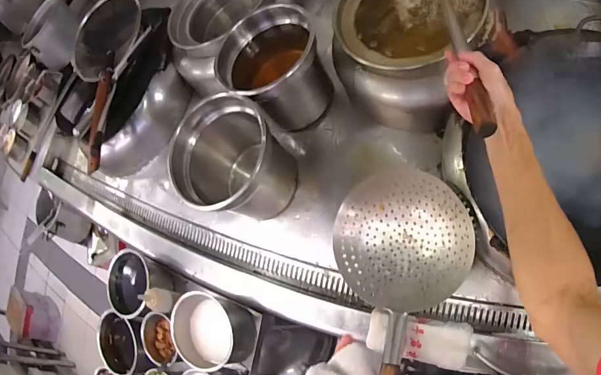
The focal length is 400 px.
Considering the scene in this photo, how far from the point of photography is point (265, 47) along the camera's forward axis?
35.22 inches

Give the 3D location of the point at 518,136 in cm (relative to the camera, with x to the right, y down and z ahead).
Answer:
(25.3, -5.7, 41.7)

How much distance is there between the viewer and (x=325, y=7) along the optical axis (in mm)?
1063

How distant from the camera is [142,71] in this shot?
1038 millimetres

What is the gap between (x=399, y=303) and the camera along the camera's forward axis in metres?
0.678

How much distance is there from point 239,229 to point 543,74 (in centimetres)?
74.1

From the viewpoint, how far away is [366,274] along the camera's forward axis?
2.422 ft

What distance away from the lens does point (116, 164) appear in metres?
1.150

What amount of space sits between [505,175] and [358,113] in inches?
20.50

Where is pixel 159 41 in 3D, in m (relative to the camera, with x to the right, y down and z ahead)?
(-0.413, -0.364, 1.013)

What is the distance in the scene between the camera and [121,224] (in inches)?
39.90

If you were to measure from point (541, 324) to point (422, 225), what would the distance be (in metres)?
0.401

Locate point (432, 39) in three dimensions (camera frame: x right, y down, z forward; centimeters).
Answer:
(24.1, -27.8, 68.9)

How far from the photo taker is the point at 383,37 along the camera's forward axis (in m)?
0.727

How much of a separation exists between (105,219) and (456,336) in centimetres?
93.1

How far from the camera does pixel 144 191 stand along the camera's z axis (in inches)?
43.55

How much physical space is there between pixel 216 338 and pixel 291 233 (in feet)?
0.987
